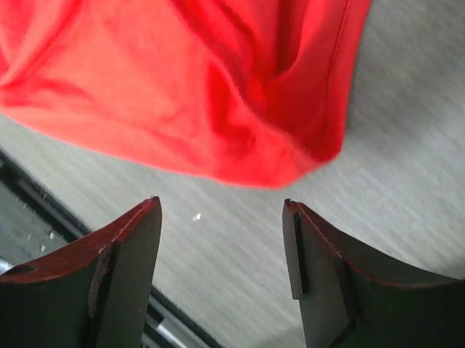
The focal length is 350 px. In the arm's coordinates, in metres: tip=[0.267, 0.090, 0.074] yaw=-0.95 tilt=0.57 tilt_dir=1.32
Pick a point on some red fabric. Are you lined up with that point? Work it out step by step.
Red fabric: pixel (193, 63)
Going straight down, the gripper lands at: (257, 165)
Offset right in the image ≈ -0.037 m
Offset up in the image ≈ 0.050 m
Image right, in the arm's axes = (cos(yaw), sin(yaw)) = (cos(-0.95), sin(-0.95)) = (0.582, -0.813)
Image up, in the arm's axes = (-sin(yaw), cos(yaw)) = (0.813, 0.582)
Move = offset right * image right + offset up * image up = -0.037 * (0.582, -0.813) + 0.050 * (0.813, 0.582) = (0.019, 0.059) m
New position = tip + move = (0.267, 0.090) + (0.019, 0.059) = (0.286, 0.149) m
Length of the move = sqrt(0.019^2 + 0.059^2) = 0.062 m
Lined up (within 0.02 m)? 0.062 >= 0.02, so no
